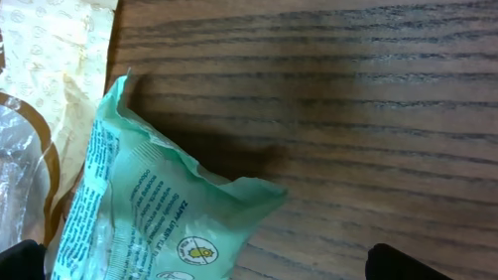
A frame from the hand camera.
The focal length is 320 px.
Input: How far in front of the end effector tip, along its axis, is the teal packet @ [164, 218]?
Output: 0.8 cm
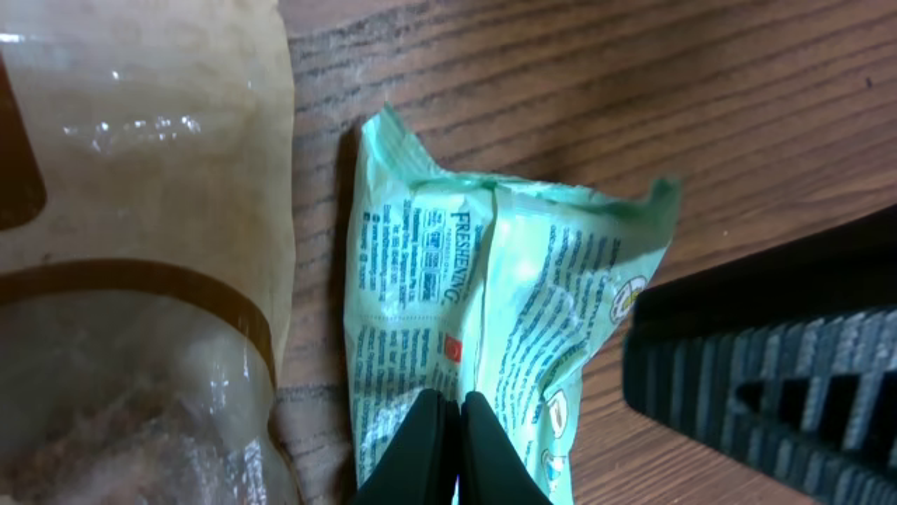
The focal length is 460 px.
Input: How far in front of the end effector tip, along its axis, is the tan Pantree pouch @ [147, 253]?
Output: 0.7 cm
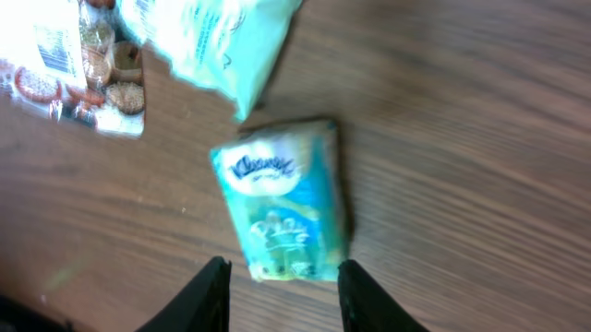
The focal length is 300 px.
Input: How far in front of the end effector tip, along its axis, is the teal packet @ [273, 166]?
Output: 4.0 cm
